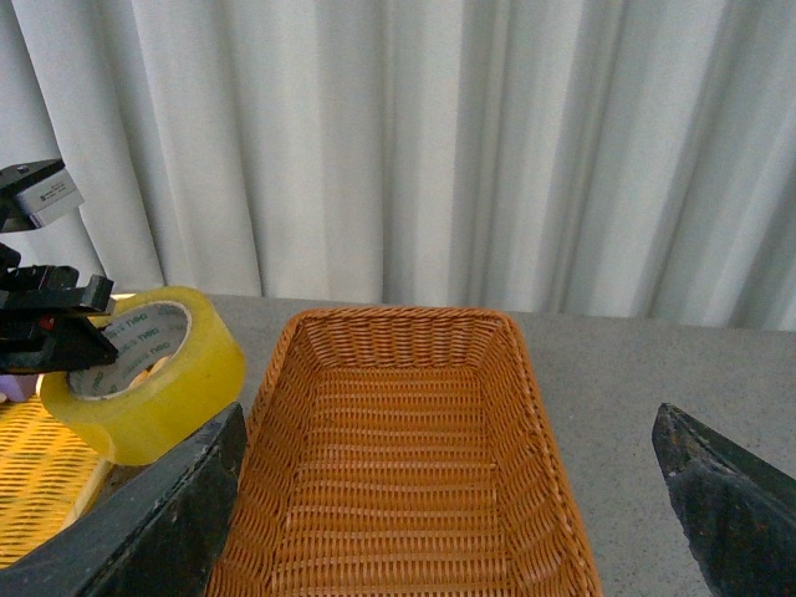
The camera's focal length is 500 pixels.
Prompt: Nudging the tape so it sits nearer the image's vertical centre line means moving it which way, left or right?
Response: right

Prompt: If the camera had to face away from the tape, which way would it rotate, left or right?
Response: right

